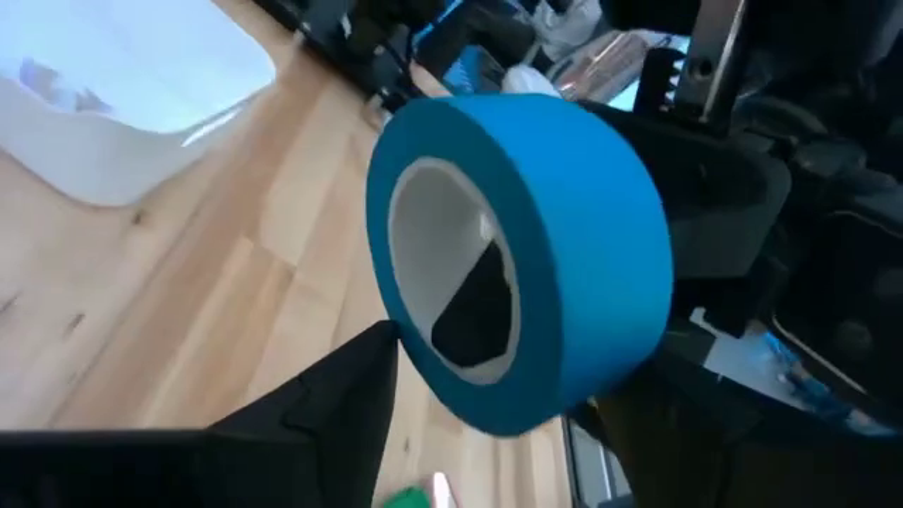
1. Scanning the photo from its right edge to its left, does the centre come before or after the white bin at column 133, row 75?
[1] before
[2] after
1
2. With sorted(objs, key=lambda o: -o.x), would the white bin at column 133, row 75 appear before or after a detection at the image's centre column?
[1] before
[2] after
2
